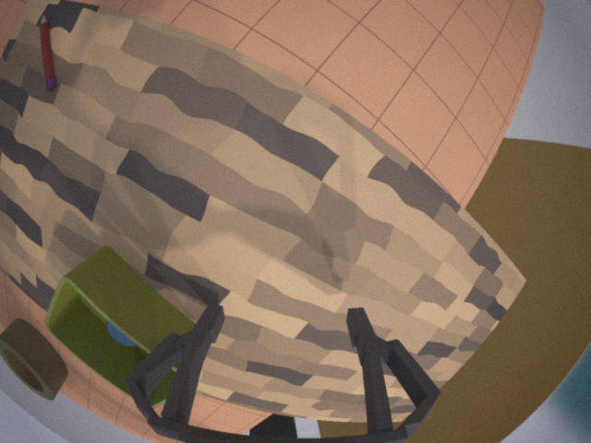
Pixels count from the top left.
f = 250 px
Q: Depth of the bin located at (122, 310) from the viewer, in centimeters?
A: I'd say 12.5 cm.
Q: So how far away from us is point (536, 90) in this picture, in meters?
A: About 0.751 m from the camera.
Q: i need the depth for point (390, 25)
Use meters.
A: Depth: 0.130 m.
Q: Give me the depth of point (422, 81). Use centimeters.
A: Looks like 14.5 cm.
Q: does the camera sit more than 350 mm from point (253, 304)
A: no
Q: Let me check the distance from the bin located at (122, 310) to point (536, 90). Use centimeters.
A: It's about 175.4 cm.
